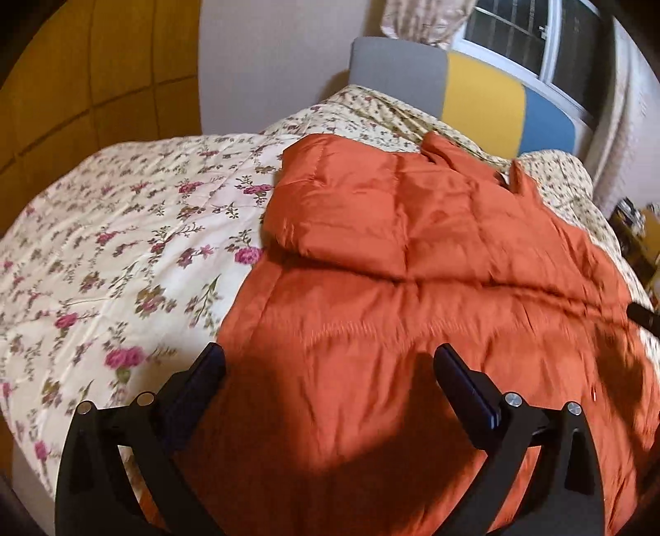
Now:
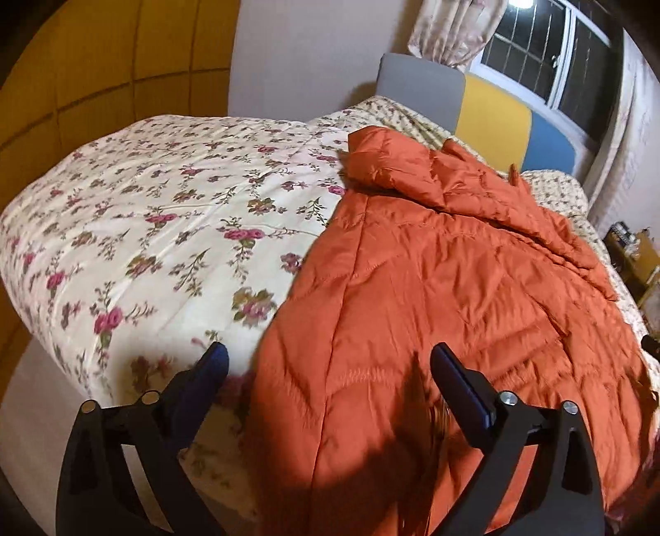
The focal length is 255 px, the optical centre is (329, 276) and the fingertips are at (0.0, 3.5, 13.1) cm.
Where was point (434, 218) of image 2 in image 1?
[382, 308]
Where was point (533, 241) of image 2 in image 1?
[546, 294]
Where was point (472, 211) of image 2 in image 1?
[453, 274]
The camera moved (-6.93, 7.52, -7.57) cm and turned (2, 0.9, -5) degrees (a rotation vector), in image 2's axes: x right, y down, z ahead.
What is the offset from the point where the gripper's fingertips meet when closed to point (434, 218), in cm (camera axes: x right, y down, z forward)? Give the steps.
Match in image 1: (382, 308)
Lens distortion: small
Corrected for the turn = (382, 308) rotated by (-2, -0.9, 5) degrees = (375, 321)
Parallax in y = 321 − 218 = 103 px
Pixels from centre = 321 − 276 = 45 px
Depth = (focal length × move down − pixels from centre × move ahead) ÷ parallax = (255 × 7.52 − 45 × (-7.57)) ÷ 103 = (1917.6 − (-340.65)) ÷ 103 = 2258.25 ÷ 103 = 21.9 cm
Right of the camera ≈ 9.7 cm
Down from the camera ≈ -5.3 cm
Offset = (right, down, depth) − fingertips = (9.7, -5.3, 21.9) − (0.0, 3.5, 13.1) = (9.7, -8.8, 8.8) cm
Between the fingers? no
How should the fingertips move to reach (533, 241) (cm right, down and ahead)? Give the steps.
Match in image 1: (546, 294)
Lens distortion: too large to triangulate
Depth ≈ 22.3 cm
Right of the camera ≈ 23.7 cm
Down from the camera ≈ -4.0 cm
Offset = (right, down, depth) − fingertips = (23.7, -4.0, 22.3) − (0.0, 3.5, 13.1) = (23.7, -7.5, 9.2) cm
Between the fingers? no
